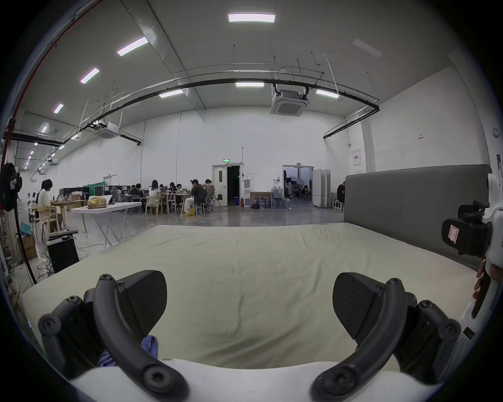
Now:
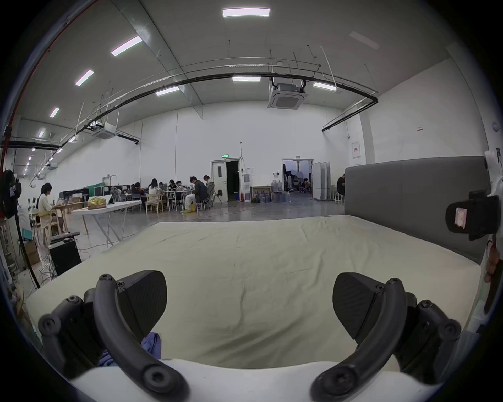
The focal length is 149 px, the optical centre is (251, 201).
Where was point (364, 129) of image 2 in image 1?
[365, 137]
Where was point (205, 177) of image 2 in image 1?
[207, 181]
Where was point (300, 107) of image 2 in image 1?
[302, 114]
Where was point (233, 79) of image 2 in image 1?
[236, 84]
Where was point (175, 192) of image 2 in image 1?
[175, 195]
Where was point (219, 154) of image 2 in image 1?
[221, 158]
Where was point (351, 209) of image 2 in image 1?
[351, 217]
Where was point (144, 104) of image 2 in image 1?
[148, 106]
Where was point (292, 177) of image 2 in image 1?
[292, 183]
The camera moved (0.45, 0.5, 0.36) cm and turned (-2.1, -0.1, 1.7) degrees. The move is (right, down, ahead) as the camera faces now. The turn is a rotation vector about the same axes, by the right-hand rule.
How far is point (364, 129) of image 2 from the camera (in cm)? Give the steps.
In image 1: (365, 137)
Lens distortion: too large to triangulate
Estimated depth ≈ 582.0 cm
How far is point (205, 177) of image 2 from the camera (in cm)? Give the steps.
In image 1: (207, 181)
Lens distortion: small
Corrected for the turn = (207, 181) rotated by (2.1, 0.1, -1.7) degrees = (206, 177)
Shift in x = 206 − 205 = 1 px, too small to triangulate
Estimated depth ≈ 582.5 cm
